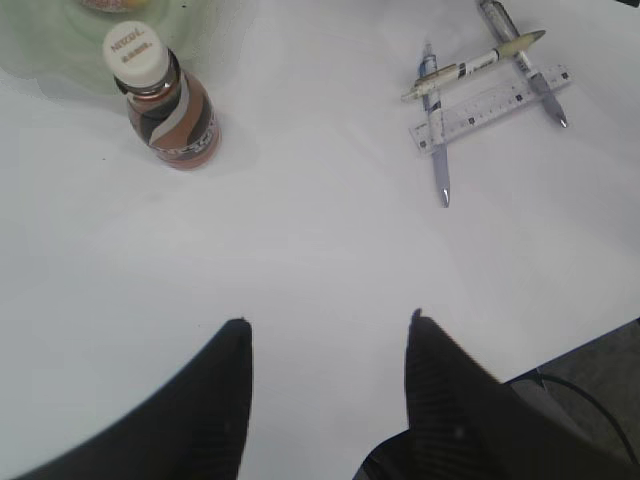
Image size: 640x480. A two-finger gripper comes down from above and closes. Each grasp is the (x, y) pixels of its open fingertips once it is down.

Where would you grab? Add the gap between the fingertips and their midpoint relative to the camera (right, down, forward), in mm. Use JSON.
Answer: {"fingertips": [[109, 107], [198, 58]], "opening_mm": 59, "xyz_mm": [-98, -82, 290]}

